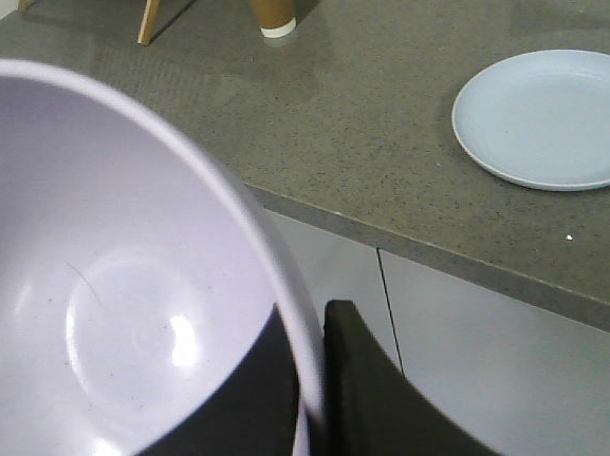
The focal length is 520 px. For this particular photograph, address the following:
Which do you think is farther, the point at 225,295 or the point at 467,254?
the point at 467,254

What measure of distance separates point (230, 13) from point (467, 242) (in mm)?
652

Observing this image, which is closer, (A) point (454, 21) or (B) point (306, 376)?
(B) point (306, 376)

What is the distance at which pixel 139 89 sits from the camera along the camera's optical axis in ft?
2.77

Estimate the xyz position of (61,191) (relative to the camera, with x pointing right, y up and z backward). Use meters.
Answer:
(-0.070, 0.011, -0.153)

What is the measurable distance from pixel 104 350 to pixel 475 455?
0.424 feet

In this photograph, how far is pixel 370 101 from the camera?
0.69 metres

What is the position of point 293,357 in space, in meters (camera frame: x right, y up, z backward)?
(-0.002, -0.022, -0.091)

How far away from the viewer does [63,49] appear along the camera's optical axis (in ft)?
3.26

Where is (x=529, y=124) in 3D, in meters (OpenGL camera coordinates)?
(0.257, 0.120, -0.593)

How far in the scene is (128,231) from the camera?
15.8 cm

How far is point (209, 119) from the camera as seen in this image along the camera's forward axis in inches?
29.59

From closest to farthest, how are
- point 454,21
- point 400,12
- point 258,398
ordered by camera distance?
point 258,398
point 454,21
point 400,12

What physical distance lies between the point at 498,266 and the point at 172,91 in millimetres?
565

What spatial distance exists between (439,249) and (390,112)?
0.739 feet

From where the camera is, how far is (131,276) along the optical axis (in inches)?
6.35

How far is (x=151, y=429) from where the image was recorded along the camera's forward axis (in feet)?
0.52

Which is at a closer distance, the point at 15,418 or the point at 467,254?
the point at 15,418

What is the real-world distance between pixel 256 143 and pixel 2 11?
851 mm

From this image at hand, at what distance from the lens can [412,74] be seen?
0.71 meters

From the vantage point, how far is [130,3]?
3.476 feet

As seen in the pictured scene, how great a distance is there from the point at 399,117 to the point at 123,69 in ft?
1.68

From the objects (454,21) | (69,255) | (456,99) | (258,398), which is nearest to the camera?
(258,398)
